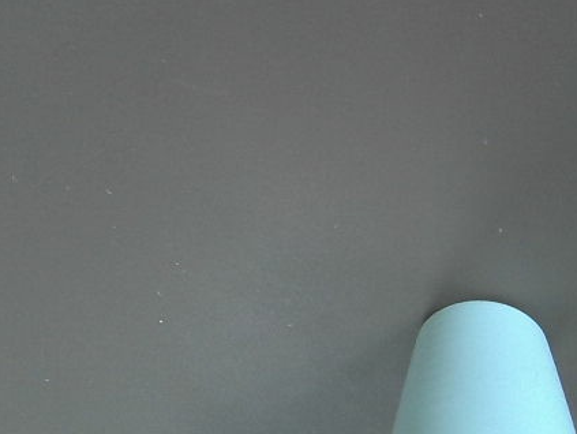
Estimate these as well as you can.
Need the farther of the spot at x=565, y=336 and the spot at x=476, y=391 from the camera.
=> The spot at x=565, y=336
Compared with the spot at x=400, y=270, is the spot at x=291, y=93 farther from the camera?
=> No
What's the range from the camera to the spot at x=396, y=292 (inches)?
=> 11.3 in
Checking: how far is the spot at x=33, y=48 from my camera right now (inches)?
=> 10.2 in
